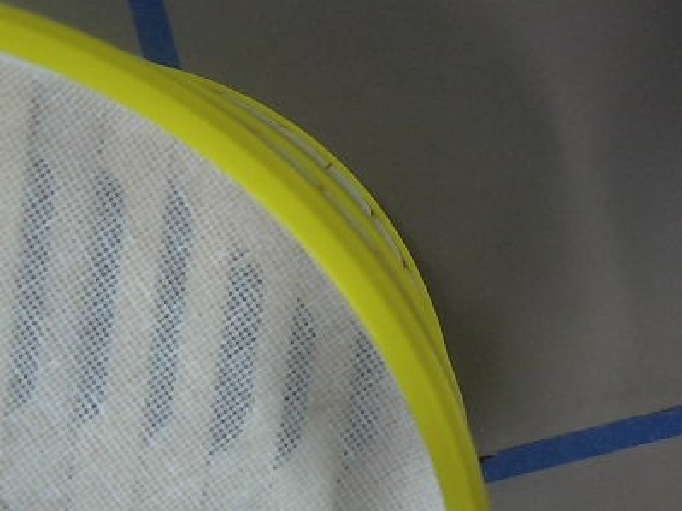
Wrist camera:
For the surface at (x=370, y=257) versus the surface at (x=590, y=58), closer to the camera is the surface at (x=370, y=257).
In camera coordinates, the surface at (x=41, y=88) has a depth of sixteen centimetres.
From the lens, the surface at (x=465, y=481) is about thirteen centimetres away.
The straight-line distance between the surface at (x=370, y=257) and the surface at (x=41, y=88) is eight centimetres.
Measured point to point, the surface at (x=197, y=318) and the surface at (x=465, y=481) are six centimetres apart.
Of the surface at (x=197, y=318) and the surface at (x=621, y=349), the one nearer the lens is the surface at (x=197, y=318).
